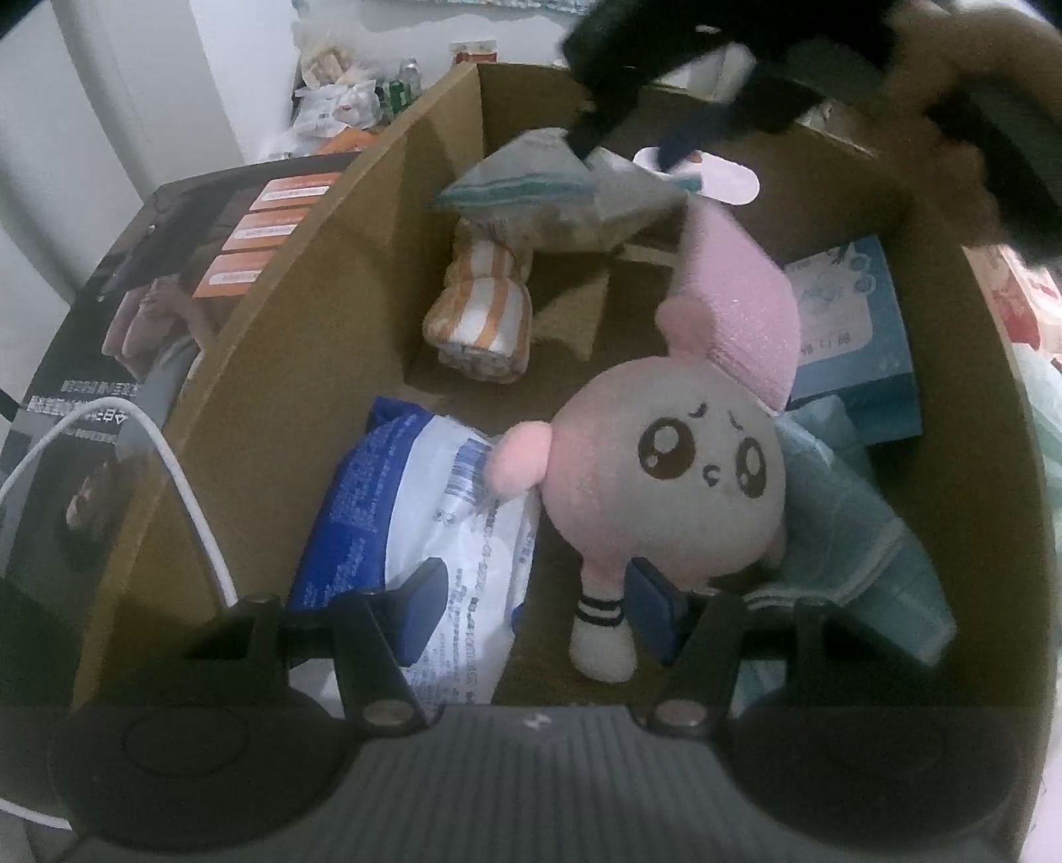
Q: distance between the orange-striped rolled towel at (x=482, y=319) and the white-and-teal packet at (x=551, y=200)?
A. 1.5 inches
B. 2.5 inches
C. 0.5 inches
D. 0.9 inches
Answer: B
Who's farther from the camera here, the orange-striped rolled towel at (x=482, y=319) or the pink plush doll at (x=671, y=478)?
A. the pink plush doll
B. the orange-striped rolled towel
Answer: B
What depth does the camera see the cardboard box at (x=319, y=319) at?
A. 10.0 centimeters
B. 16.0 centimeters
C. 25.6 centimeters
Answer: B
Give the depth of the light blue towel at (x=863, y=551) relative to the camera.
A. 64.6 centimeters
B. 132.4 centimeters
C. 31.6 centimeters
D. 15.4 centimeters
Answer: D
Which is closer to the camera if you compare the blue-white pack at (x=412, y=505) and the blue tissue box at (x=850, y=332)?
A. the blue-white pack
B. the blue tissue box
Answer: A
